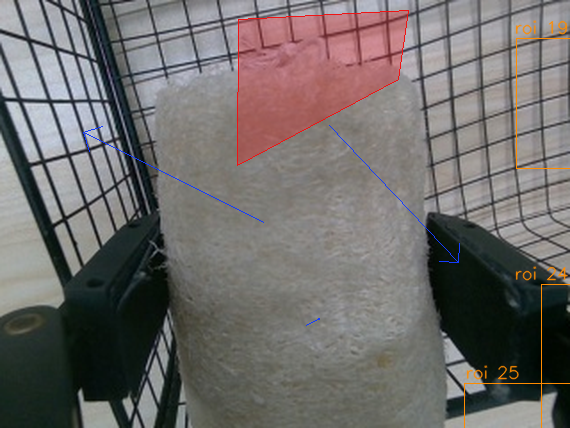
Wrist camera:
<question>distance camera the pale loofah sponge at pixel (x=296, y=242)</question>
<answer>7.2 centimetres</answer>
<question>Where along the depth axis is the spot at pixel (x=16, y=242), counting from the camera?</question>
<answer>15.4 centimetres</answer>
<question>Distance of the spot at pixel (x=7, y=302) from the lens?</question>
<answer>15.9 centimetres</answer>
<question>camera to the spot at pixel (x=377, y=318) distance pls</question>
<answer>7.5 centimetres</answer>
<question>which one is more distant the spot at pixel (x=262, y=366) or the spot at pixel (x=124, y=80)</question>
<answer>the spot at pixel (x=124, y=80)</answer>
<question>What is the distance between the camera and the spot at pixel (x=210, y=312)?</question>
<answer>7.5 centimetres</answer>
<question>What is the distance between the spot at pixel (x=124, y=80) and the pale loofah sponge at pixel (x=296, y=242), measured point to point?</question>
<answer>11.2 centimetres</answer>
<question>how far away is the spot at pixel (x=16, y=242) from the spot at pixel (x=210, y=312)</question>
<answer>12.5 centimetres</answer>
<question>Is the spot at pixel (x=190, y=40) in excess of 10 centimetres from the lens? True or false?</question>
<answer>true</answer>
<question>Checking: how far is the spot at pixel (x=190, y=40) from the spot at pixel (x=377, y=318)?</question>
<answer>12.4 centimetres</answer>
